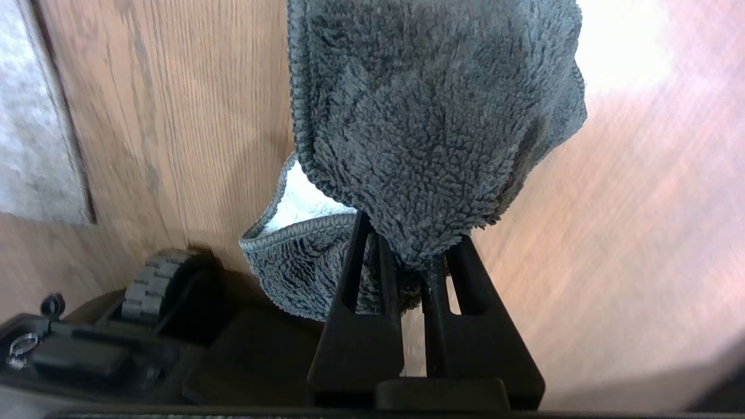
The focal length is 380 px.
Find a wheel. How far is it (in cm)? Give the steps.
Location: (174, 263)
Edges: (145, 263), (177, 298)
Apparent span = sqrt((177 - 145)**2 + (298 - 263)**2) = 47 px
Physical span ~ 6.0 cm
Depth = focal length * physical span / apparent span = 380 * 6.0 / 47 = 48.5 cm
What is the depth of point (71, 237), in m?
0.59
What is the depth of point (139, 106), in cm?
44.2
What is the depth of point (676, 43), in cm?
31.2
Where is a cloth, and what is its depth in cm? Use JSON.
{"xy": [45, 195], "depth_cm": 52.4}
